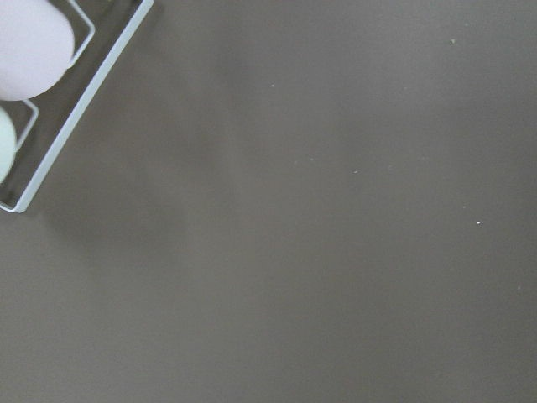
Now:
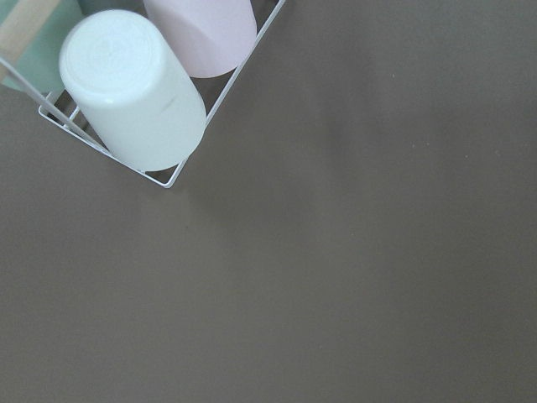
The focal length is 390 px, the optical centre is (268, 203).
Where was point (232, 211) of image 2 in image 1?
[90, 238]
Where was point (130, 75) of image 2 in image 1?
out of view
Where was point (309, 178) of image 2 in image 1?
[178, 200]
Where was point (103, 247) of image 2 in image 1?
out of view
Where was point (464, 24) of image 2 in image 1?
[358, 27]
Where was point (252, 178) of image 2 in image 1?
[115, 201]
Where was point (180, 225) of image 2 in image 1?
[33, 254]
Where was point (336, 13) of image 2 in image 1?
[213, 17]
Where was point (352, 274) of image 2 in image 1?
[224, 305]
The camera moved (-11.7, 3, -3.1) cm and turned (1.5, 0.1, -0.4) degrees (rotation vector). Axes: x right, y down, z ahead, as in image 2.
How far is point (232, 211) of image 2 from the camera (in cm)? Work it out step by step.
Same point in image 1: (90, 238)
Lens distortion: small
Corrected for the turn = (90, 238) rotated by (-1.5, -0.1, 0.4) degrees = (88, 247)
Parallax in x = 88 − 232 = -144 px
Pixels from centre = 88 − 268 = -180 px
Depth = (focal length × move right − pixels from centre × move ahead) / parallax = (390 × (-11.7) − (-180) × (-3.1)) / (-144) = (-4563 − 558) / (-144) = -5121 / (-144) = 35.6 cm
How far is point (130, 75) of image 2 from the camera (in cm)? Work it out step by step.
Same point in image 1: out of view, so can't triangulate
Depth by eye ≈ 20.0 cm
